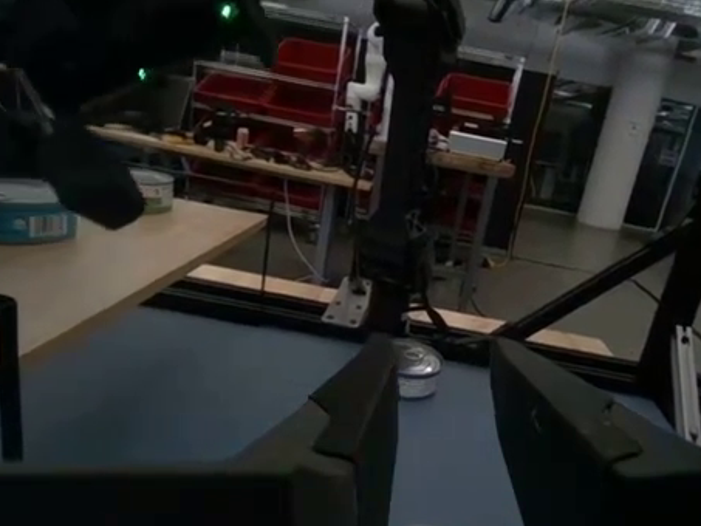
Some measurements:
Prompt: What is the depth value of the blue-sided tin located at [8, 212]?
Response: 36.5cm

Prompt: The gripper needs to line up with the barcode located at [50, 226]; what side-to-side move does that take?
Response: Left by 28.9cm

Prompt: With respect to the gripper, is the blue-sided tin located at [8, 212] located on the left or on the right?
Response: Left

Prompt: How far should the end effector advance along its axis to be level with the barcode located at [50, 226]?
Response: 28.1cm

